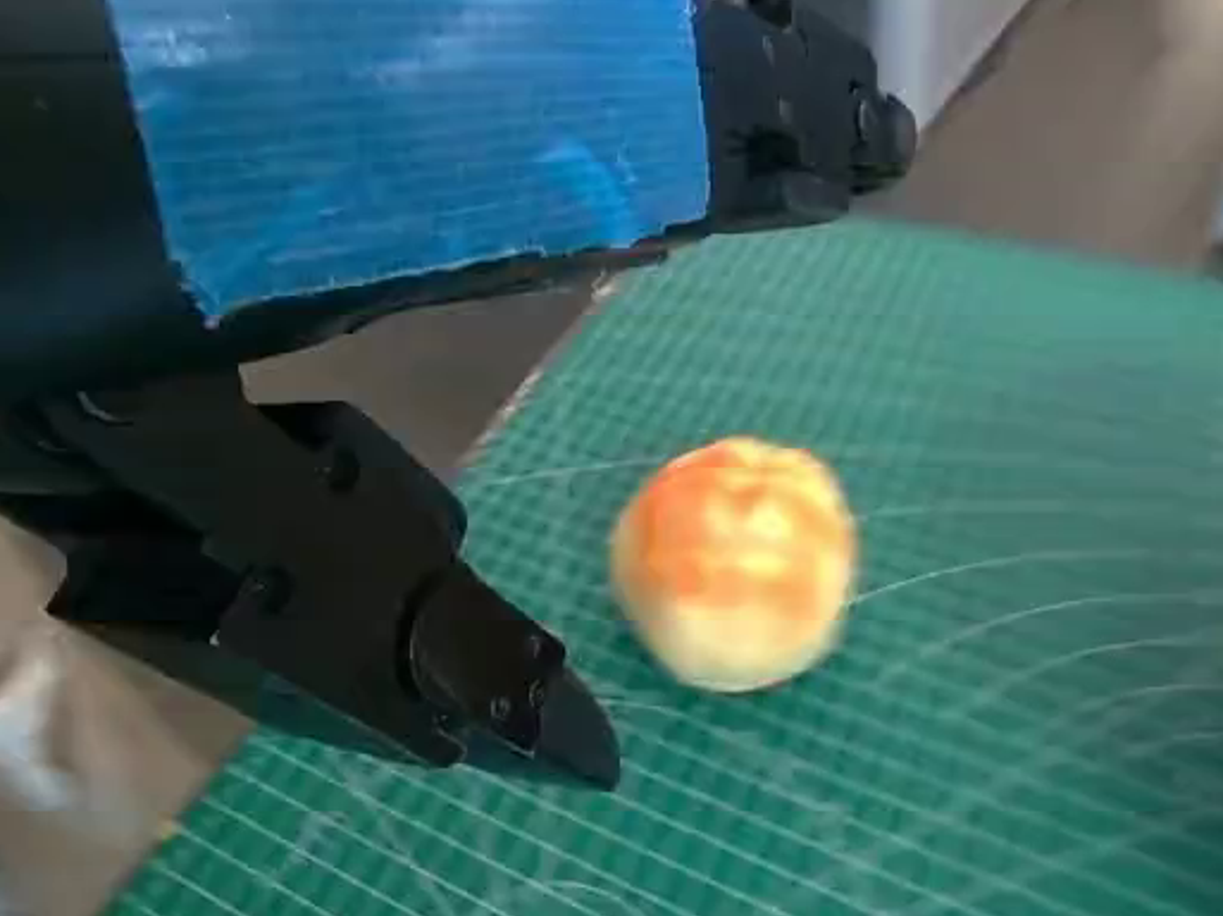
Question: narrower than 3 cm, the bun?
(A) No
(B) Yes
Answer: (A) No

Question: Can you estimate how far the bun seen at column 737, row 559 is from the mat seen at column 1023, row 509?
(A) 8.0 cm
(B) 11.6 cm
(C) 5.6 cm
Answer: (B) 11.6 cm

